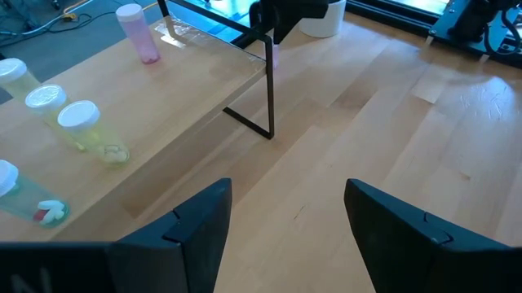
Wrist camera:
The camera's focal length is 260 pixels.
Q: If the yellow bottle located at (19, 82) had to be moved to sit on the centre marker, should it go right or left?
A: right
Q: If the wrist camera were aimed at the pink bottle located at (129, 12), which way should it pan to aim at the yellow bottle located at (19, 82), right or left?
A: left
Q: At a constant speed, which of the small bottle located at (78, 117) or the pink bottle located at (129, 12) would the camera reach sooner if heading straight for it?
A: the small bottle
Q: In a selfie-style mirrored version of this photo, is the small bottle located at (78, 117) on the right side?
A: yes
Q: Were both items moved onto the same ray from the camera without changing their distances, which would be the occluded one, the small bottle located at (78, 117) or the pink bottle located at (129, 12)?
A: the pink bottle
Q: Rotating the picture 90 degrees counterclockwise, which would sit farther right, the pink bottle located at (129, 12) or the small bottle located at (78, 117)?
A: the small bottle
